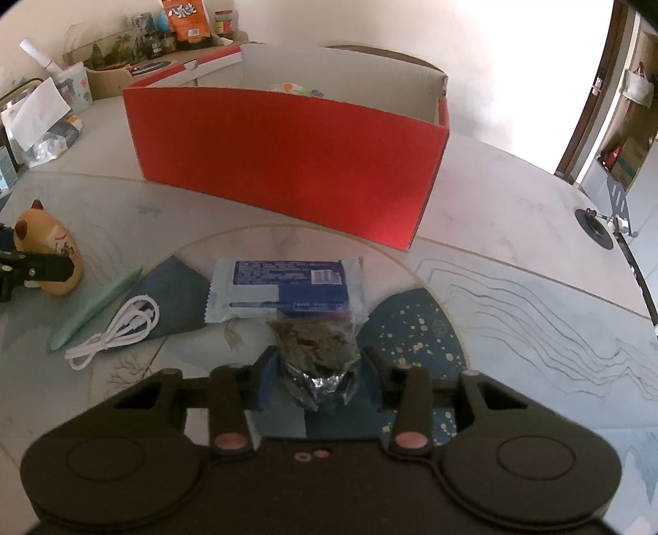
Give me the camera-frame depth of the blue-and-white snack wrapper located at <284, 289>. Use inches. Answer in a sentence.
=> Measured from the camera, the blue-and-white snack wrapper located at <284, 289> is 7 in away.
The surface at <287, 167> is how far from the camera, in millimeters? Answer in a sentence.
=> The range from the camera to the surface at <287, 167> is 211 mm.
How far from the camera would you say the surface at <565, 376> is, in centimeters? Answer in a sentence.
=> The surface at <565, 376> appears at a camera distance of 17 cm.
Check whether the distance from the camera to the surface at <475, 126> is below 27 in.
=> no
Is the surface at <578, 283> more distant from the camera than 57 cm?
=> no
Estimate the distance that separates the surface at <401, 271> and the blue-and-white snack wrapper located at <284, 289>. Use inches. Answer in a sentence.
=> The surface at <401, 271> and the blue-and-white snack wrapper located at <284, 289> sit about 4 in from each other.
